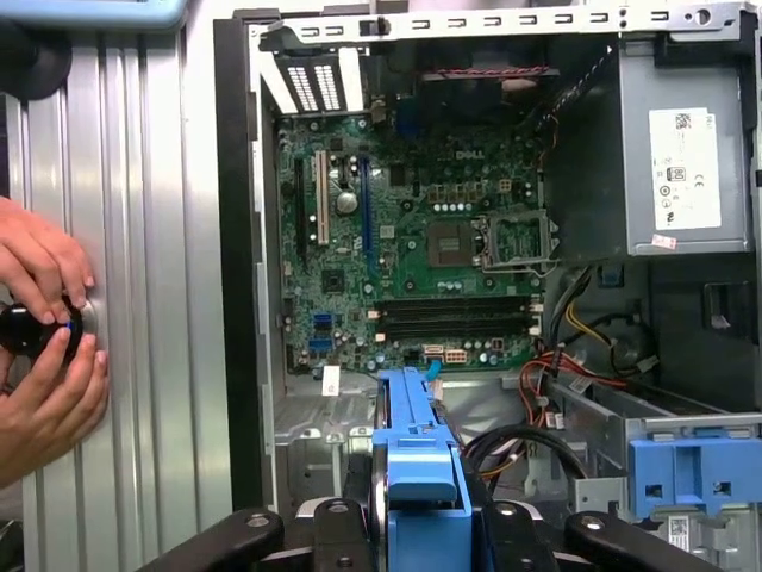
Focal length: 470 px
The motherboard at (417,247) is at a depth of 44 centimetres.
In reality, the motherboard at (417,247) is 25 centimetres wide.
